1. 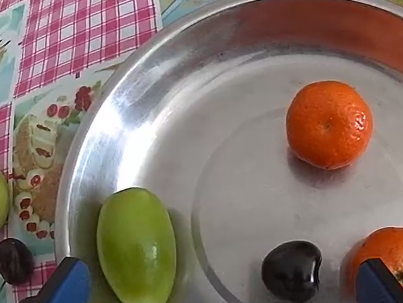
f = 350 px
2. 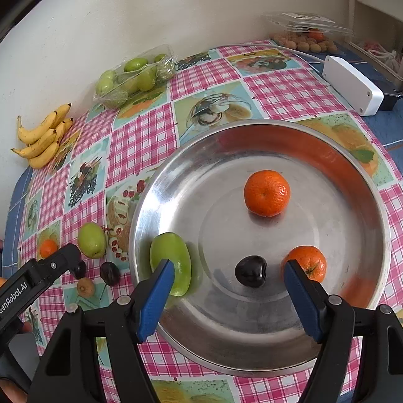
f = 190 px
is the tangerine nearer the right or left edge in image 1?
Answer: Right
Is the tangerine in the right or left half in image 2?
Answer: Right
